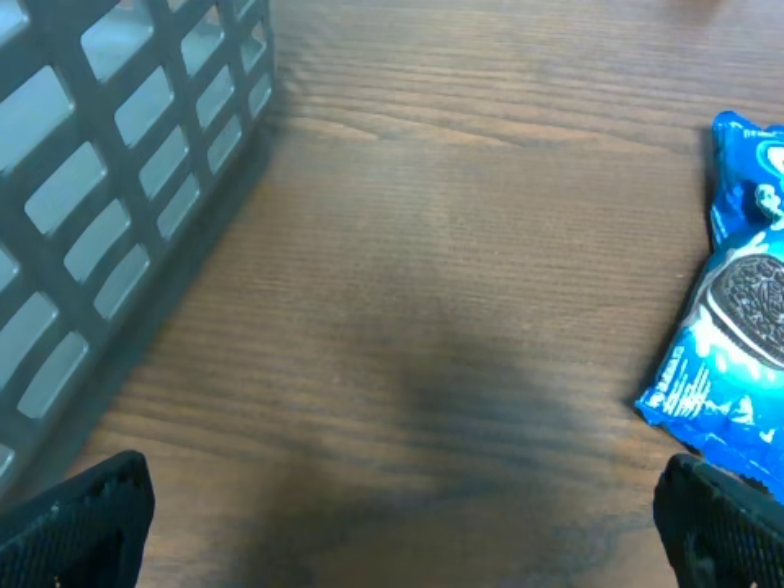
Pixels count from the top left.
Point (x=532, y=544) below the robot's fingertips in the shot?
yes
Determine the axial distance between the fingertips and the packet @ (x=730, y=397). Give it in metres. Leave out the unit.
0.080
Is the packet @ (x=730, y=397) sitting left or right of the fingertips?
right
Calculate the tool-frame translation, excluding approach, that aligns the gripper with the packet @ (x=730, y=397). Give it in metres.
right: 0.118, then down: 0.042
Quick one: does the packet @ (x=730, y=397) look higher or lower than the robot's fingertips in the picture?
higher
